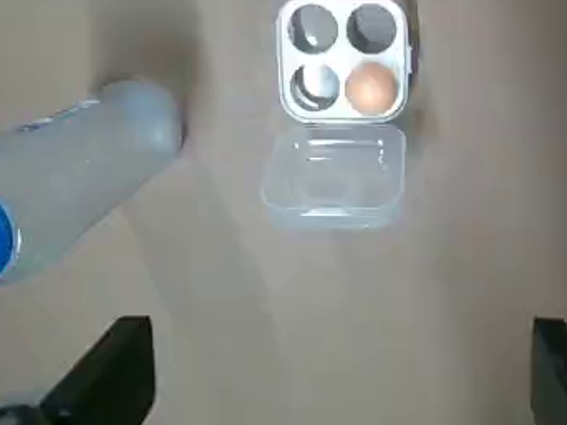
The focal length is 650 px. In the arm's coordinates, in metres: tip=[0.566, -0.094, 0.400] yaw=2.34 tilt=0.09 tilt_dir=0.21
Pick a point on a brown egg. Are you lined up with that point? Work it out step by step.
Brown egg: at (372, 83)
Where the gripper would land: (400, 88)
Gap right in the image ≈ -0.023 m
Gap up in the image ≈ 0.005 m
Image right, in the arm's axes = (cos(yaw), sin(yaw)) = (cos(2.34), sin(2.34)) = (-0.696, 0.718)
Image up, in the arm's axes = (-sin(yaw), cos(yaw)) = (-0.718, -0.696)
Move = gap right * image right + gap up * image up = -0.023 * (-0.696, 0.718) + 0.005 * (-0.718, -0.696) = (0.012, -0.020) m
Target = tip + move = (0.566, -0.094) + (0.012, -0.020) = (0.578, -0.114) m
Length of the move = sqrt(0.012^2 + (-0.020)^2) = 0.023 m
Lined up (within 0.02 m)? 0.023 >= 0.02, so no
